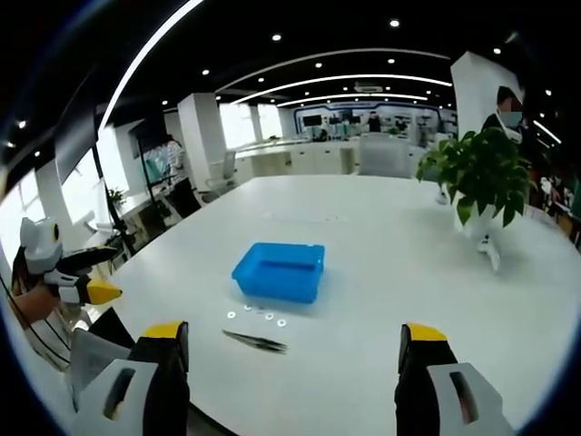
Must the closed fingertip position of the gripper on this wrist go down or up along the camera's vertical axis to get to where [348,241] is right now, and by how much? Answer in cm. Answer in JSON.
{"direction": "up", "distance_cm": 3.7}

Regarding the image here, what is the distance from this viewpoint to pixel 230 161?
2.196m

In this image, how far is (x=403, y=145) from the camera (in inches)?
50.90

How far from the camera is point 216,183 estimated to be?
7.471ft

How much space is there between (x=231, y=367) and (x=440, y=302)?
0.389 metres

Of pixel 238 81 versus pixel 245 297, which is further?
pixel 238 81

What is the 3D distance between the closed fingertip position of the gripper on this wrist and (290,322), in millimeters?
206

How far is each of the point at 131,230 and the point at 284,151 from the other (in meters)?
2.789

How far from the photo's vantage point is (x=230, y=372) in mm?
227

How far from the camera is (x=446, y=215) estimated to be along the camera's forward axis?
0.522 m

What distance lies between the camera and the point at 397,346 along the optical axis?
22.7cm

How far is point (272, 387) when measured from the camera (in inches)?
8.09

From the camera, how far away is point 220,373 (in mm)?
225

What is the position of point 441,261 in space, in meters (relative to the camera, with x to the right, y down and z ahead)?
(0.358, 0.070, 0.357)

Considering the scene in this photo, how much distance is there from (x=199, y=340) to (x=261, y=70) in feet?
13.581

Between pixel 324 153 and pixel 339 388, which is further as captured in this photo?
pixel 324 153

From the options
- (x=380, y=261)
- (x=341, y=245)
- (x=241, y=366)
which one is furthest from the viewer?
(x=341, y=245)

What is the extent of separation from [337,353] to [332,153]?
254.8cm

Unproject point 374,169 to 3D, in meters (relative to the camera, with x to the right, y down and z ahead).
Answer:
(0.685, -0.525, 1.453)

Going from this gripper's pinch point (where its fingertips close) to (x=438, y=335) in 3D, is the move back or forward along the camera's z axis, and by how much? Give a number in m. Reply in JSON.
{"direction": "back", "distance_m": 0.058}

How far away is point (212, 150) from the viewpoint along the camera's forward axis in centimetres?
345.1

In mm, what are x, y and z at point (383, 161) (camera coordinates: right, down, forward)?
(758, -591, 1404)

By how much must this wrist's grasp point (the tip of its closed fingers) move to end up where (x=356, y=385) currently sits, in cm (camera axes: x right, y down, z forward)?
(8.3, 14.9, 6.5)

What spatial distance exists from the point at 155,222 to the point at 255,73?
3.281 m

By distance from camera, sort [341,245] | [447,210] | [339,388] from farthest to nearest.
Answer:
[447,210]
[341,245]
[339,388]

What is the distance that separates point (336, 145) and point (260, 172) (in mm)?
1447

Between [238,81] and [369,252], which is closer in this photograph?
[369,252]
